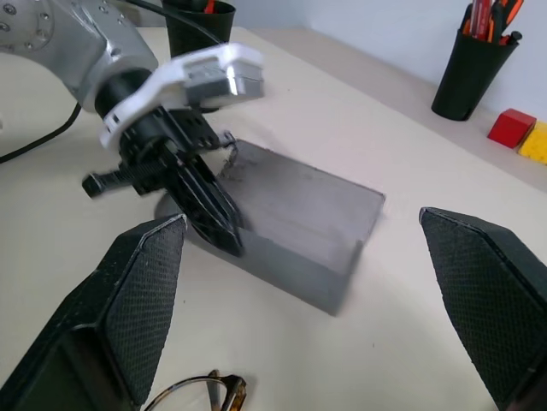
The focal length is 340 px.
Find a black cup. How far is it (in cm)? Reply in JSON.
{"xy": [458, 98], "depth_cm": 51.2}
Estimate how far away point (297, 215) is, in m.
0.292
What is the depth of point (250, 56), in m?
0.189
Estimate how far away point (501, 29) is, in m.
0.456
